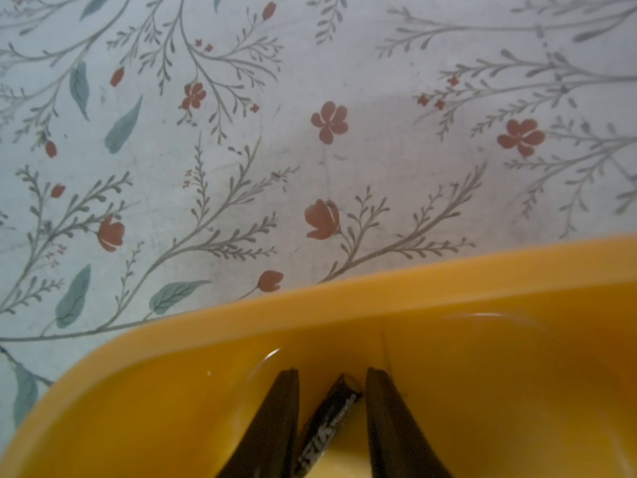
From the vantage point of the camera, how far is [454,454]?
0.298ft

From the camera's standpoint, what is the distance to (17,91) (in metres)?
0.165

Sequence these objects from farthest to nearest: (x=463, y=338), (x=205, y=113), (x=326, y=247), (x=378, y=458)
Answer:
(x=205, y=113) > (x=326, y=247) > (x=463, y=338) > (x=378, y=458)

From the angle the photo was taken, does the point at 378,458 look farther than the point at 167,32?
No

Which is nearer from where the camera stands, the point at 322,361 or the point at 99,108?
the point at 322,361

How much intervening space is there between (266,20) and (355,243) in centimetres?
11.0

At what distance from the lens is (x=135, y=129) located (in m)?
0.142

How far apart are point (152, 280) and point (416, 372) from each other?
0.121 m

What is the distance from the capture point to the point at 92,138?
14.8cm

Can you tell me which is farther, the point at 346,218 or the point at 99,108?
the point at 99,108

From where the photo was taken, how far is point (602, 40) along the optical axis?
3.72 inches

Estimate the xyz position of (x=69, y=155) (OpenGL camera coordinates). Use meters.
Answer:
(-0.134, 0.042, -0.151)

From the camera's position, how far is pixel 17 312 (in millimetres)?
148

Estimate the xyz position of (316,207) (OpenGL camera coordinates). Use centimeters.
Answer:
(0.0, 1.2, -11.5)

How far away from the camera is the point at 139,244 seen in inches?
5.29

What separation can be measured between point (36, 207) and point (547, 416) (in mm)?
245

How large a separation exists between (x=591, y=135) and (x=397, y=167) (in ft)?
0.226

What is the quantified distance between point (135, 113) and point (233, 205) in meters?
0.075

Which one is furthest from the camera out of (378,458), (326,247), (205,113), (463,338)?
(205,113)

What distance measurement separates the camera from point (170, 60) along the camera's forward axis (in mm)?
141

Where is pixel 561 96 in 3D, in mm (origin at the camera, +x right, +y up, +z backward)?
(92, 50, -96)

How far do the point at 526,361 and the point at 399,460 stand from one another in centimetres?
5.7

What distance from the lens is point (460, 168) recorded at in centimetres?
10.2
